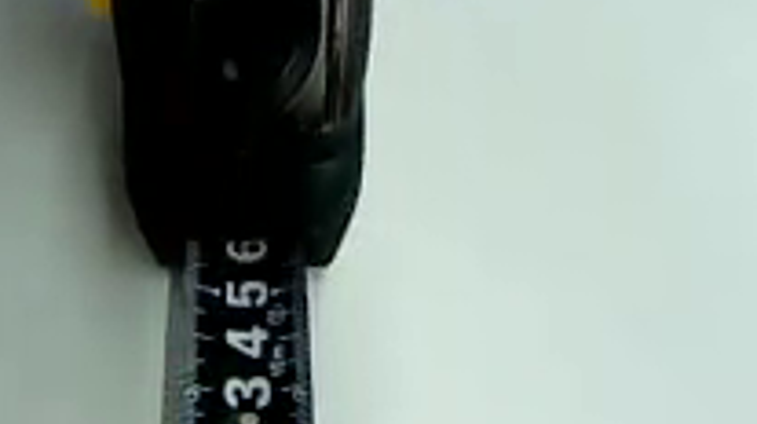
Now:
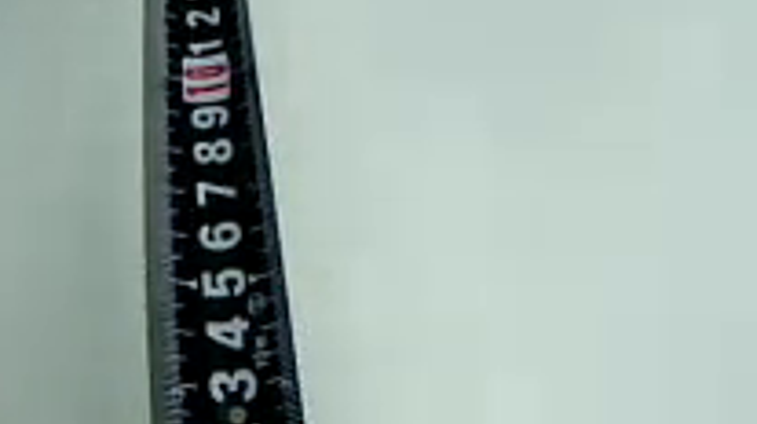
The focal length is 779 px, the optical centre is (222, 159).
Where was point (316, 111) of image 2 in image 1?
out of view
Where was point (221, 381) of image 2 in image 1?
moved
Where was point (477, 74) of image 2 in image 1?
out of view
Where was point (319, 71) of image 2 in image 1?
out of view
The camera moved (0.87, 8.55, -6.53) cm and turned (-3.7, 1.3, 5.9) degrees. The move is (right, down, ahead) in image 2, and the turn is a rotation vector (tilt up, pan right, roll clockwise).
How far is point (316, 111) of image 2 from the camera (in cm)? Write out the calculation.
In image 1: out of view, so can't triangulate
Estimated depth ≈ 18.1 cm
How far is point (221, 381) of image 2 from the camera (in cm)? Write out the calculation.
In image 1: it moved, so can't triangulate
Estimated depth ≈ 12.3 cm
